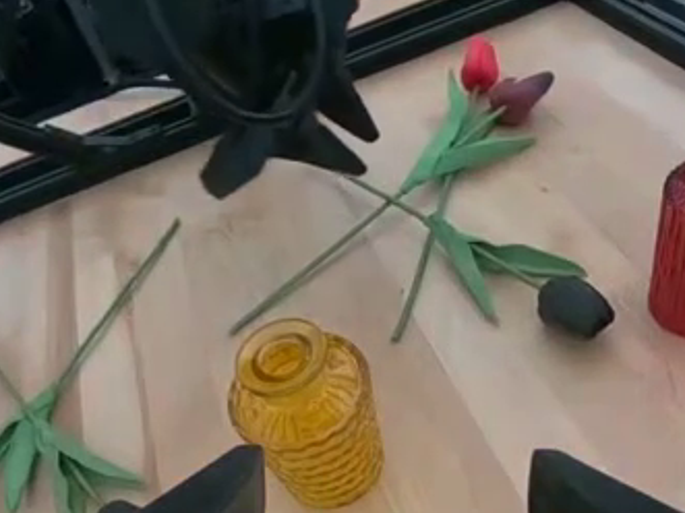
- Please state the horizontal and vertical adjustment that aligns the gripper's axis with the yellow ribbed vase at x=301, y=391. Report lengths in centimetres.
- Left 2.8 cm, down 6.7 cm
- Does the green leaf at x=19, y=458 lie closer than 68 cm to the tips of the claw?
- Yes
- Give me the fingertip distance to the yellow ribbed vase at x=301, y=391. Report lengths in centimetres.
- About 19.9 cm
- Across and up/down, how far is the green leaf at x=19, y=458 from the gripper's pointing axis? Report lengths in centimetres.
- Left 21.8 cm, down 15.8 cm
